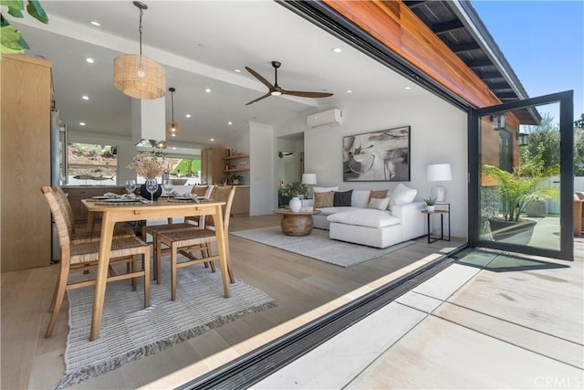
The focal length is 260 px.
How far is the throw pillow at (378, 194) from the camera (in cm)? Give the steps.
Opposite edges: (369, 194), (387, 193)
Real size ≈ 35.9 cm
Size in pixels = √((387 - 369)² + (194 - 193)²) = 18 px
Depth = focal length × real size / size in pixels = 260 × 35.9 / 18 = 518.6 cm
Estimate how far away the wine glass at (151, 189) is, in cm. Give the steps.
Opposite edges: (148, 179), (155, 200)
Real size ≈ 20.2 cm
Size in pixels = √((155 - 148)² + (200 - 179)²) = 22 px
Depth = focal length × real size / size in pixels = 260 × 20.2 / 22 = 238.7 cm
